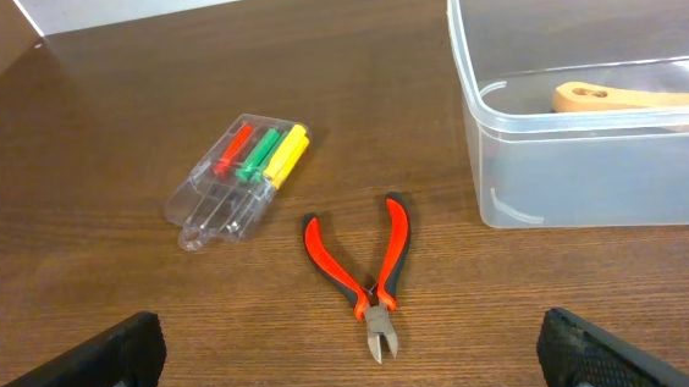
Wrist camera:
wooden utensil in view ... Y.
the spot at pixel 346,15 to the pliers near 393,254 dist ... 0.351 m.
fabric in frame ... N.
